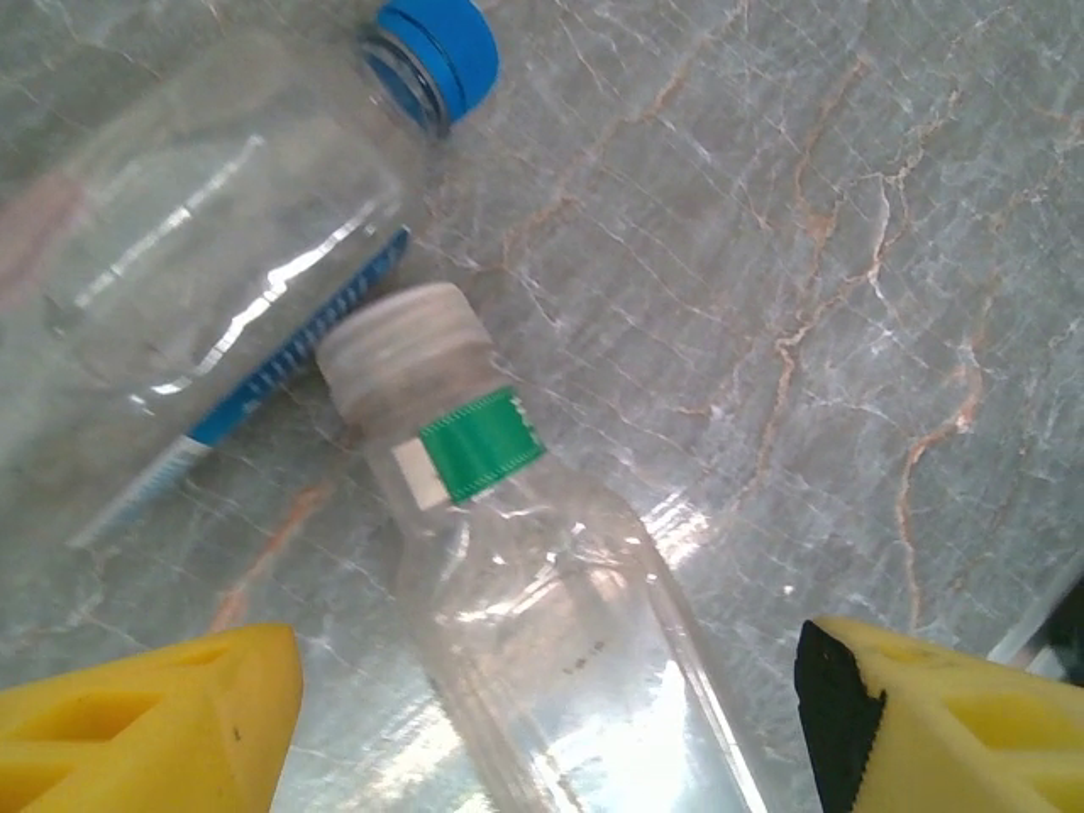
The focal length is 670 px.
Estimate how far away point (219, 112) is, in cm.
12.7
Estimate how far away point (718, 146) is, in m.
0.220
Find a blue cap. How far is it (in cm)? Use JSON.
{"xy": [446, 34], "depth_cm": 15.2}
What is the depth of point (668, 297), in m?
0.212
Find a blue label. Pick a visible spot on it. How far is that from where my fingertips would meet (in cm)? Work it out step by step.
Where the fingertips would meet: pixel (542, 654), depth: about 9.4 cm
Blue label: pixel (239, 405), depth: about 14.0 cm
Forward = object depth - fingertip depth = 14.0 - 9.4 = 4.6 cm
Right of the fingertips: about -6.3 cm
Down from the fingertips: about -3.5 cm
Total distance = sqrt(forward^2 + right^2 + down^2) = sqrt(4.6^2 + (-6.3)^2 + (-3.5)^2) = 8.5 cm
